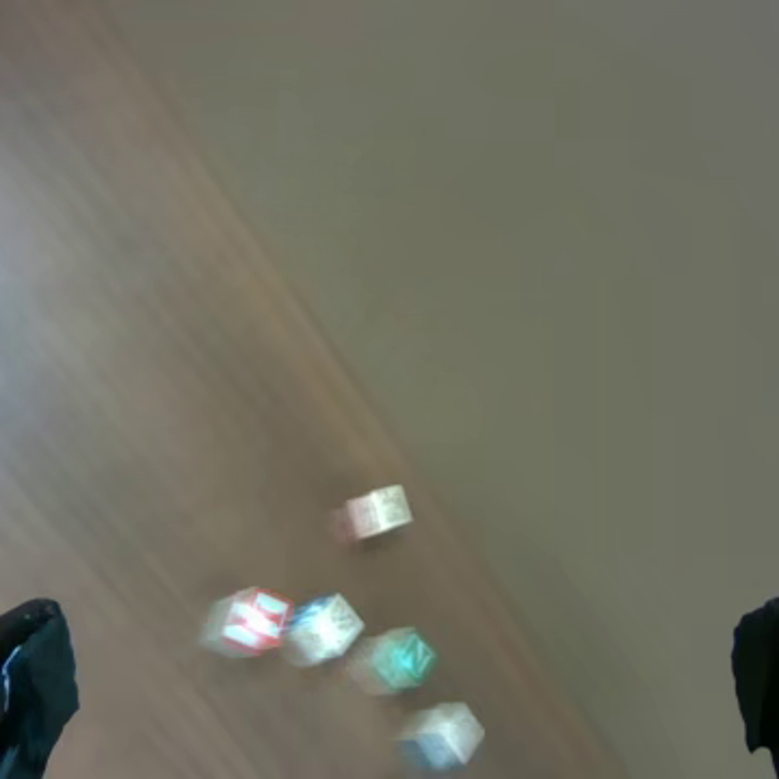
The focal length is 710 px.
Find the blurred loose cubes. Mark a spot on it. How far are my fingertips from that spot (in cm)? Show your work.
Where the fingertips would meet: pixel (412, 640), depth ≈ 9.5 cm
Blurred loose cubes: pixel (325, 628), depth ≈ 47.5 cm
Forward = object depth − fingertip depth = 47.5 − 9.5 = 38.0 cm
Right of the fingertips ≈ -6.3 cm
Down from the fingertips ≈ 12.7 cm
Distance = √(forward² + right² + down²) = √(38.0² + (-6.3)² + 12.7²) = 40.6 cm
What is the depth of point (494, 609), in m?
0.618
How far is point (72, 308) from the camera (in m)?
0.475
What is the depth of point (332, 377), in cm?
59.7
